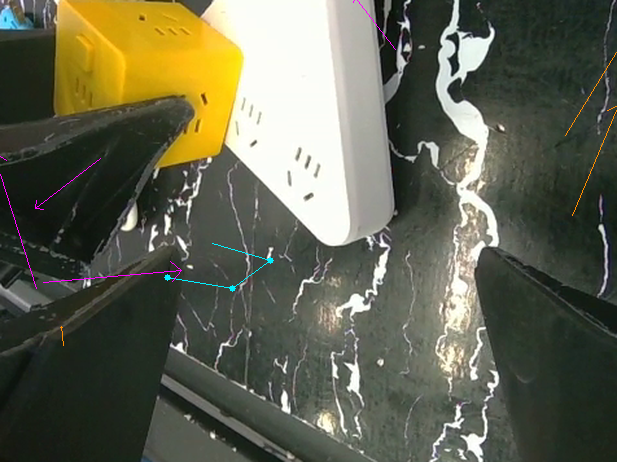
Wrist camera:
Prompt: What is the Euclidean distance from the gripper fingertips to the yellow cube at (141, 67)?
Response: Approx. 11.6 cm

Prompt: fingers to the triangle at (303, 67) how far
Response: Approx. 8.9 cm

